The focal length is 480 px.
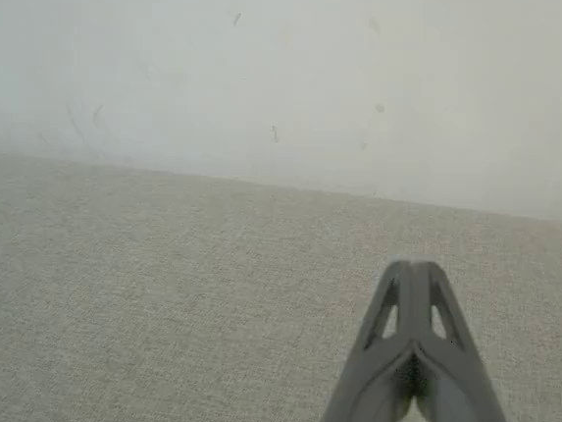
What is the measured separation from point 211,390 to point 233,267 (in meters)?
0.103

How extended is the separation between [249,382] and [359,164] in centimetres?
35.5

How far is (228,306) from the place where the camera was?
12.73 inches

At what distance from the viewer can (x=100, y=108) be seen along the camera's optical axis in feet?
2.193

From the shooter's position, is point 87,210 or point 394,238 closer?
point 394,238

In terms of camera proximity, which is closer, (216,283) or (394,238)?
(216,283)

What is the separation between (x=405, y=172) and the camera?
0.561 m

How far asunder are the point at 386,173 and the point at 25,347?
38.7 cm

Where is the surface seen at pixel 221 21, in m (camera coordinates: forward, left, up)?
(0.542, 0.061, 0.199)

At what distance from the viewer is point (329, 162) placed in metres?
0.591

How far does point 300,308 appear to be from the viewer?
0.316m

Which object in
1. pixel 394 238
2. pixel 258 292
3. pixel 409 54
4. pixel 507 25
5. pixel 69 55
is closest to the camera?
pixel 258 292

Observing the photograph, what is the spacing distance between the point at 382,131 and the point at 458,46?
0.423 ft

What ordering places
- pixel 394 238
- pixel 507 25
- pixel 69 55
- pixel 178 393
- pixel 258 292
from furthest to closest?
pixel 69 55 > pixel 507 25 > pixel 394 238 > pixel 258 292 > pixel 178 393

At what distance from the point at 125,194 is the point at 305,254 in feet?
0.621

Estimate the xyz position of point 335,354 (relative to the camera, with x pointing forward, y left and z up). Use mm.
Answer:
(281, -31, -83)

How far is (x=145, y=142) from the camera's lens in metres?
0.674

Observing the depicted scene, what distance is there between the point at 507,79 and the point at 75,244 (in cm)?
40.7

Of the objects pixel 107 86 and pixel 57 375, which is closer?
pixel 57 375

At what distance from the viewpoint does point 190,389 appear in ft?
0.899

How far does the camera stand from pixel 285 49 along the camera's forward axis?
53.2 cm

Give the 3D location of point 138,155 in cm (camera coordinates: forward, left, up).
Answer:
(68.9, 17.6, 7.1)

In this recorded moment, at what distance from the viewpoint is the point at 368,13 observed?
18.74 inches
